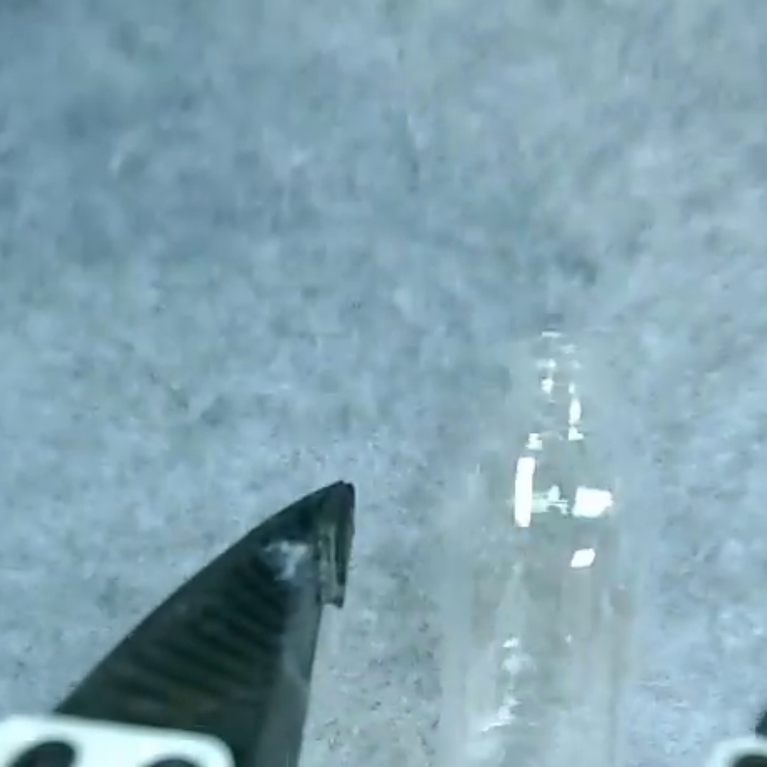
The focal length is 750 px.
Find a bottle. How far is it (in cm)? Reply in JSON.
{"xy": [544, 557], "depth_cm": 17.5}
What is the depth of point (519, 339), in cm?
15.7
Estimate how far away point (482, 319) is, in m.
0.155
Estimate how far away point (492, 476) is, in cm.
16.8
